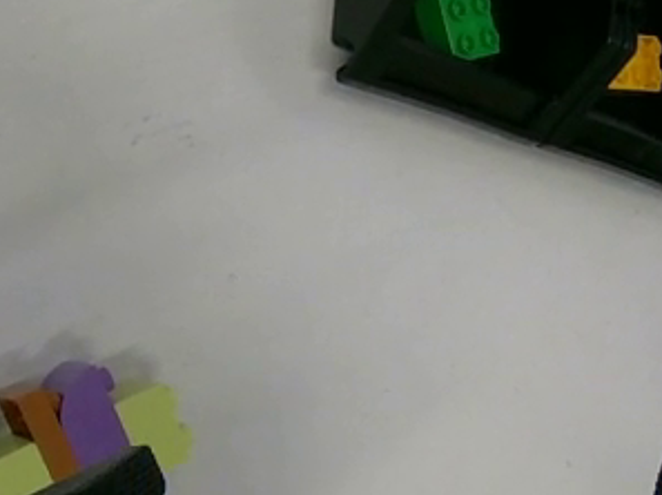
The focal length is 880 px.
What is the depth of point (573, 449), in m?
0.517
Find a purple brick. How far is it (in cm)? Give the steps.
Position in the image: (92, 424)
Edge pixels: (60, 422), (111, 399)
Span in the image = sqrt((111 - 60)^2 + (422 - 399)^2) = 56 px
True span ≈ 1.8 cm
Distance = focal length * true span / span in the image = 880 * 1.8 / 56 = 28.3 cm
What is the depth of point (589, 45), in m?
0.412
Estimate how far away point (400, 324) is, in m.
0.431
